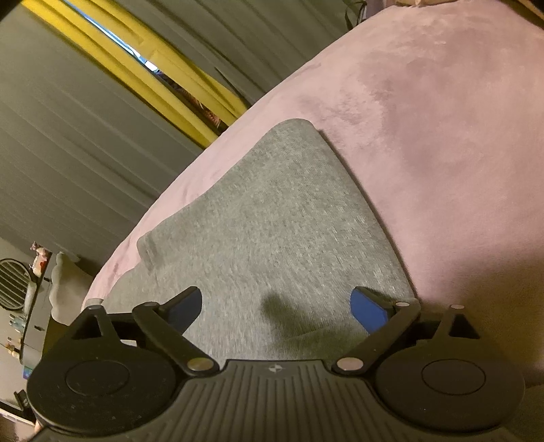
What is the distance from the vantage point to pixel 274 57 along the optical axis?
992 millimetres

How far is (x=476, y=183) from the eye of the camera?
0.490ft

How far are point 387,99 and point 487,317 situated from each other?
25.7cm

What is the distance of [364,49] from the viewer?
13.47 inches

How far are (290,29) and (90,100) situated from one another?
100.8 cm

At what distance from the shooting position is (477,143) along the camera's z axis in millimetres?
158

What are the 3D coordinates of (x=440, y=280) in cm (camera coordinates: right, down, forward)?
(11.0, 3.2, 14.4)

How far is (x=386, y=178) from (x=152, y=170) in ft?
4.136

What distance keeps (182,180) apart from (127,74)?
0.817 metres

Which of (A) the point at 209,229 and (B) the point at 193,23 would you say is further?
(B) the point at 193,23

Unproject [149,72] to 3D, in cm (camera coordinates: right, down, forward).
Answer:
(-58.0, -72.2, 85.2)

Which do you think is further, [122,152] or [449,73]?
[122,152]

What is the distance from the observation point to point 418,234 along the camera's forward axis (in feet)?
0.550

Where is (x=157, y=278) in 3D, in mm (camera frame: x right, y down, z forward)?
(-170, 65, 322)

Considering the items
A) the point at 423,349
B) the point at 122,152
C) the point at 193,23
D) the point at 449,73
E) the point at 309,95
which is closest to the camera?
the point at 423,349

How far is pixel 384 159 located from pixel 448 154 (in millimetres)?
65

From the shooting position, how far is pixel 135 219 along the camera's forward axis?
1.320 m

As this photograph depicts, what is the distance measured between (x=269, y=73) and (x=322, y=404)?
4.214 feet

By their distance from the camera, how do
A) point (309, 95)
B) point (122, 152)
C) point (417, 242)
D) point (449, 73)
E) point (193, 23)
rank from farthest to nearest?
point (122, 152)
point (193, 23)
point (309, 95)
point (449, 73)
point (417, 242)

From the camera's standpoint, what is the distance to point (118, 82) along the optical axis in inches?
32.60

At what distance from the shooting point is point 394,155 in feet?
0.700

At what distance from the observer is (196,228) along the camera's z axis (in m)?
0.307

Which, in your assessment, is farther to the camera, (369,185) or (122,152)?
(122,152)
